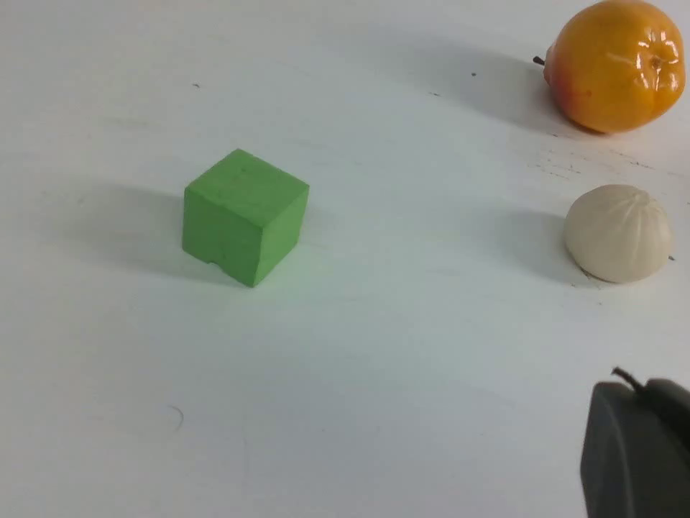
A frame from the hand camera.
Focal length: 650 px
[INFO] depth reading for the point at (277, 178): 261 millimetres.
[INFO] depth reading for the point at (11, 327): 228 millimetres.
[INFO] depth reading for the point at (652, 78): 374 millimetres.
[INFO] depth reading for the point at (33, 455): 199 millimetres.
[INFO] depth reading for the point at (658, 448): 91 millimetres.
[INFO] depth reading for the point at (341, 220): 302 millimetres.
